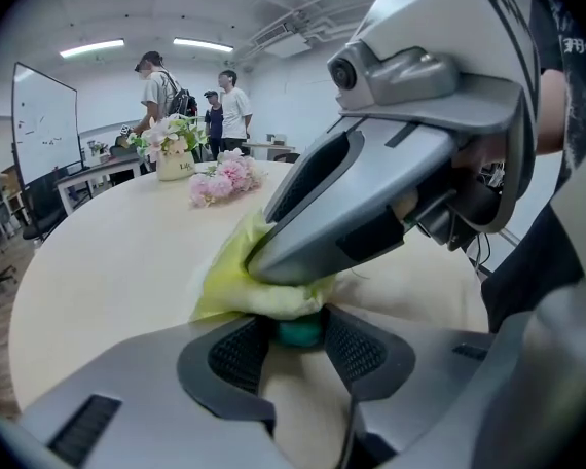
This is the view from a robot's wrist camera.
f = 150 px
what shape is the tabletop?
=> rounded
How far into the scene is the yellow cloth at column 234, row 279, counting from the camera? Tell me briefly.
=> 9.1 cm from the camera.
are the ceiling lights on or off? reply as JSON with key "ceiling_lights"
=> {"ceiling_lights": "on"}
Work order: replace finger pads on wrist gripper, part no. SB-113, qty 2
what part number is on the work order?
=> SB-113
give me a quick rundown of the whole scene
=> Grey grippers are holding a yellow-green, cloth-like item over a pale table, with something teal in the lower jaws. Pink flowers lie on the table near a pot of flowers. Behind it is a white-walled room with a whiteboard, desks and a few people standing.
